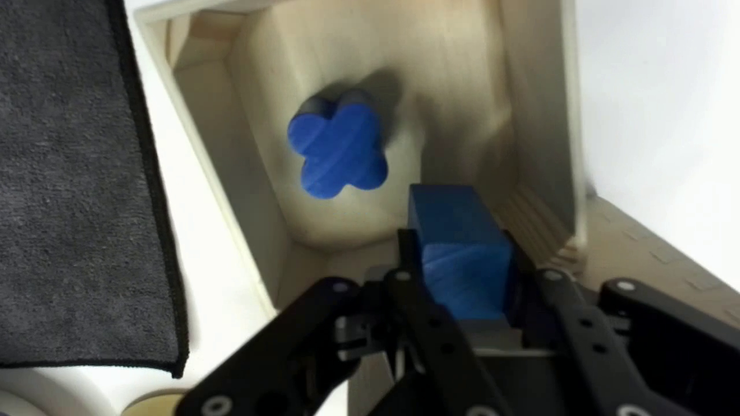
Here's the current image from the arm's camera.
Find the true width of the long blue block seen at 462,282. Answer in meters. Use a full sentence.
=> The width of the long blue block seen at 462,282 is 0.03 meters.
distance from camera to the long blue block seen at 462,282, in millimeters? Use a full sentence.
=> The distance from the camera to the long blue block seen at 462,282 is 146 millimeters.
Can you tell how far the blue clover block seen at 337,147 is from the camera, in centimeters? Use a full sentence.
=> The range from the camera to the blue clover block seen at 337,147 is 16 centimeters.
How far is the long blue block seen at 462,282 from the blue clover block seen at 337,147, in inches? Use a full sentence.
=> The straight-line distance between the long blue block seen at 462,282 and the blue clover block seen at 337,147 is 3 inches.
